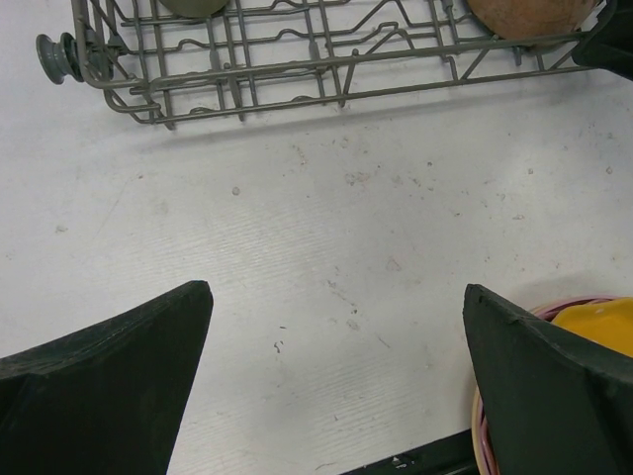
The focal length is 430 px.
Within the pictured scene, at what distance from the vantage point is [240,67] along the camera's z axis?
360 millimetres

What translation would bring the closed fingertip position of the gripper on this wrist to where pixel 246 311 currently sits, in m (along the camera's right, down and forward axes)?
(-0.062, 0.040, 0.196)

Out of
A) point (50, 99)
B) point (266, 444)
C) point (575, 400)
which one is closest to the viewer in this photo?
point (575, 400)

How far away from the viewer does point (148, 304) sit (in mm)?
121

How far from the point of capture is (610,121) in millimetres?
384

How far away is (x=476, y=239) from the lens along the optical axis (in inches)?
14.23

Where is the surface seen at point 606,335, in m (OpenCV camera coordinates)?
(0.217, 0.073, 0.300)

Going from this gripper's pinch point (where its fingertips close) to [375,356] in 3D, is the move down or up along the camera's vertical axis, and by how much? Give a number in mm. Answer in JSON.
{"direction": "down", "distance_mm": 78}

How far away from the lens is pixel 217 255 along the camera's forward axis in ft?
1.15

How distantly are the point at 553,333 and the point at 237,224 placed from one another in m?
0.29

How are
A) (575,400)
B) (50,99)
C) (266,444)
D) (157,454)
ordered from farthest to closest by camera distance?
(50,99) > (266,444) > (157,454) > (575,400)

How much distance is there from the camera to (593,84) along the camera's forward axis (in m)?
0.39

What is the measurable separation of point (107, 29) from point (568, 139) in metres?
0.41

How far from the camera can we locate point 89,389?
8.5cm

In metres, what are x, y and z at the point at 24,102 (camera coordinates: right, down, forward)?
(-0.234, -0.108, 0.361)

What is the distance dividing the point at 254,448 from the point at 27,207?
25.8 centimetres

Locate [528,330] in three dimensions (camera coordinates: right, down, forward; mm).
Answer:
(49, 21, 94)

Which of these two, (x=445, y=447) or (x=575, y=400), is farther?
(x=445, y=447)

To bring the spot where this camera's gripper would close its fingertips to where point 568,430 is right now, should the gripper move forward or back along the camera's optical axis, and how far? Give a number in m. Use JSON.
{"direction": "back", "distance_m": 0.077}

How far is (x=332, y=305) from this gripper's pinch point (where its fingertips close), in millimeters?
203

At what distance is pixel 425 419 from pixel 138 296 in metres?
0.25

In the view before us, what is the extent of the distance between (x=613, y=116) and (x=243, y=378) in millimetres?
410

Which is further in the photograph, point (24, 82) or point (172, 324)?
point (24, 82)

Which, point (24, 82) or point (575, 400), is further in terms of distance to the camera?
point (24, 82)

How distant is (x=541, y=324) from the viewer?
0.10 m

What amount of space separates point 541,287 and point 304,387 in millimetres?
220

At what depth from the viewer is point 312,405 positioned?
1.106ft
